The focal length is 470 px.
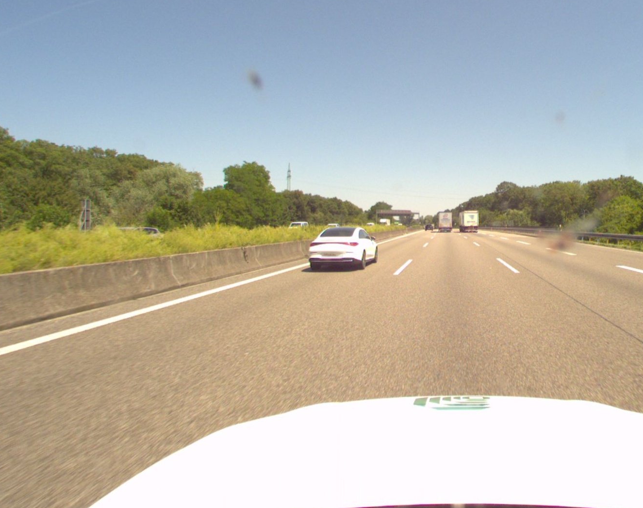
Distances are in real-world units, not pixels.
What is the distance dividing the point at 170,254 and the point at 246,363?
28.4 feet

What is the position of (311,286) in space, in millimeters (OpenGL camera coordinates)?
(-109, -789, -12510)

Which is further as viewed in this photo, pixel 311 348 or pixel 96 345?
pixel 96 345

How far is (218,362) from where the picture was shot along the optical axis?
5.89 meters

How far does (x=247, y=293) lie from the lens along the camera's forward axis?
38.5 ft

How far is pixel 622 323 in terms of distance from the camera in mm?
6141

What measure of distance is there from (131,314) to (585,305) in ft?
26.5

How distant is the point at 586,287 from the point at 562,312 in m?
3.23

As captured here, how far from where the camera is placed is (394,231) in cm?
6177

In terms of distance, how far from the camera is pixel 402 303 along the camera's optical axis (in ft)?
29.4

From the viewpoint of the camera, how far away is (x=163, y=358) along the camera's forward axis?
627 cm

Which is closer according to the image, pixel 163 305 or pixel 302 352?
pixel 302 352

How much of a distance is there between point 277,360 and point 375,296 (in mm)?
4709

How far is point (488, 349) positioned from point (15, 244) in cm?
944

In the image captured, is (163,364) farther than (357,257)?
No

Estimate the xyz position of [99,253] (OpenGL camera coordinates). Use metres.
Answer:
(-4.46, 0.07, -11.68)

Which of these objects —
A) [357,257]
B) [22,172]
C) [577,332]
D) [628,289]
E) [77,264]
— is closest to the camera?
[577,332]

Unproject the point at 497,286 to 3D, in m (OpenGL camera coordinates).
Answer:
(4.18, -0.79, -10.61)

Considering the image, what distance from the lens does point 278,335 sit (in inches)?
277

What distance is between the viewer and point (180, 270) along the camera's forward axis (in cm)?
1382

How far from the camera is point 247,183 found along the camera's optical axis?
83.1m

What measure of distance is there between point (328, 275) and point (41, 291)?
23.4ft

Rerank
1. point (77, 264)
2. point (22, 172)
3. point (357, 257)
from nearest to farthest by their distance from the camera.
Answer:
point (77, 264), point (357, 257), point (22, 172)
